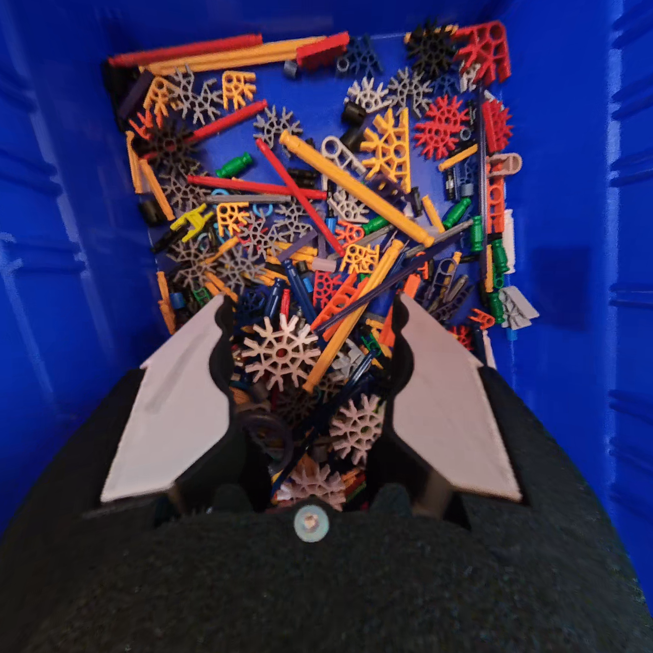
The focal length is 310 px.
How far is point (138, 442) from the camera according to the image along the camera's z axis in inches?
2.65

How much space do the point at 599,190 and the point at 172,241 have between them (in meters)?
0.182

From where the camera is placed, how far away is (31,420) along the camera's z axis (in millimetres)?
71

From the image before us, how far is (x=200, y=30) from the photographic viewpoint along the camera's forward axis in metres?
0.123

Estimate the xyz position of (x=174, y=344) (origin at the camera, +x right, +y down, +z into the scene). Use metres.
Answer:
(-0.049, 0.005, 0.097)

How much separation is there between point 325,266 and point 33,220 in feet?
0.344

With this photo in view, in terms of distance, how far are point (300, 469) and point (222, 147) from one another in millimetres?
167

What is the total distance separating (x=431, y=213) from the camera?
0.157 metres

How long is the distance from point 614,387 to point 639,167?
0.285 ft

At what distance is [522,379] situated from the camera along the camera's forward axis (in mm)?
182

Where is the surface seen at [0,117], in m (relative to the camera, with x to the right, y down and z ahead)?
(-0.083, -0.054, 0.076)

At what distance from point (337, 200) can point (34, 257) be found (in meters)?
0.117

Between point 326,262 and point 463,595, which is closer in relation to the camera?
point 463,595

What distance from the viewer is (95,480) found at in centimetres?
6.0

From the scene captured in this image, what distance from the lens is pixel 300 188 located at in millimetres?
142

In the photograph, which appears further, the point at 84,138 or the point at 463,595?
the point at 84,138

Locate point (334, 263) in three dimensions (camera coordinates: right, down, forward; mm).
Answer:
(3, -31, 151)

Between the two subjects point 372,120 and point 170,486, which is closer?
point 170,486

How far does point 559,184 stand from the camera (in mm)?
141

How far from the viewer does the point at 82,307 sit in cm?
9.3

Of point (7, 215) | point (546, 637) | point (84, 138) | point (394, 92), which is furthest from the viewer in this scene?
point (394, 92)

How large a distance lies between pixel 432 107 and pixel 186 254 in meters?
0.138

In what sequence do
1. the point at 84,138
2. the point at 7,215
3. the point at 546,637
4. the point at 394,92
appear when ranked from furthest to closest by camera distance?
the point at 394,92
the point at 84,138
the point at 7,215
the point at 546,637
